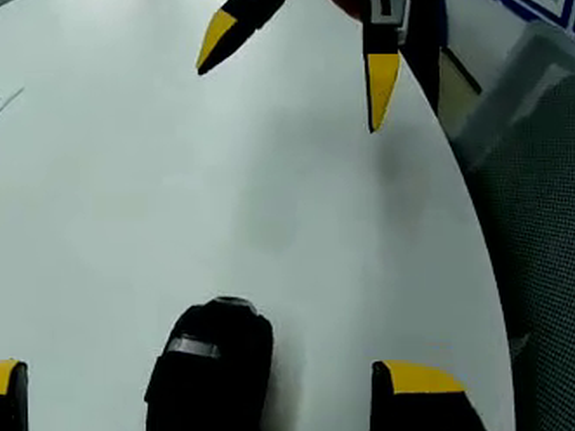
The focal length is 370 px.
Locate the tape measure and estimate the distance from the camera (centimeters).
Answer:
(211,384), 12.1 centimeters

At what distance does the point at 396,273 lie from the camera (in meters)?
0.268

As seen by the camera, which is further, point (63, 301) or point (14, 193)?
point (14, 193)

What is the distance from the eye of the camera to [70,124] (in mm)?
351

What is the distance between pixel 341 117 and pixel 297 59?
155mm

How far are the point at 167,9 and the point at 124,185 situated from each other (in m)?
0.561

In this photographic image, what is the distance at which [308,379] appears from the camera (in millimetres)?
207

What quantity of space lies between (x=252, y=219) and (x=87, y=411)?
0.184 metres

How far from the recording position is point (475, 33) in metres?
2.394

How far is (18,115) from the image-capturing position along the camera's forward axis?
35.9cm

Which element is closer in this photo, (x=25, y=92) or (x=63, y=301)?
(x=63, y=301)

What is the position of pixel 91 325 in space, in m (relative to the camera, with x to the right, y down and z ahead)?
(-0.125, 0.074, 0.207)

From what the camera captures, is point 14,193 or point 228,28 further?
point 14,193

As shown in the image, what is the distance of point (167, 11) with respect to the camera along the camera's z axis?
64.9 cm

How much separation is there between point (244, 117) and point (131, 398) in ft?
0.977

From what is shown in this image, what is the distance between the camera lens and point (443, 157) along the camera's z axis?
375mm

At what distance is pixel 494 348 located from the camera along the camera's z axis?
0.231 metres

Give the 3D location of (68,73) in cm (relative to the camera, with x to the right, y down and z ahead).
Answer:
(-31.2, -20.9, 43.6)
